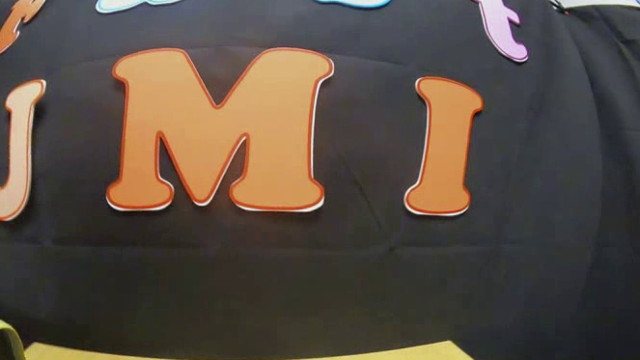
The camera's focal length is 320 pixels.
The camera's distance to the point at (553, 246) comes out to 64.3 cm.
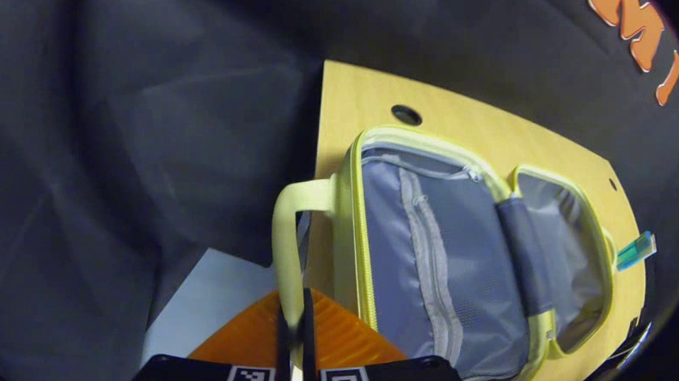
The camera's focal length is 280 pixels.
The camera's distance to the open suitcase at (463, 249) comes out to 22.6 cm.
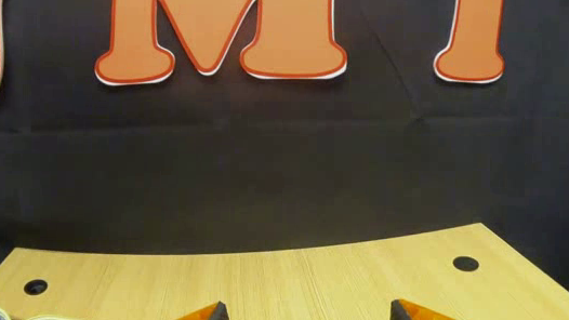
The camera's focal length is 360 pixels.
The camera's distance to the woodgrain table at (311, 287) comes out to 57.4 cm.
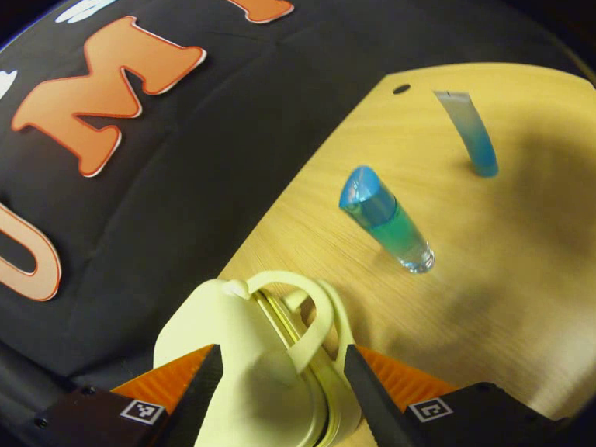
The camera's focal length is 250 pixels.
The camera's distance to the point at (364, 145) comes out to 50.9 cm.
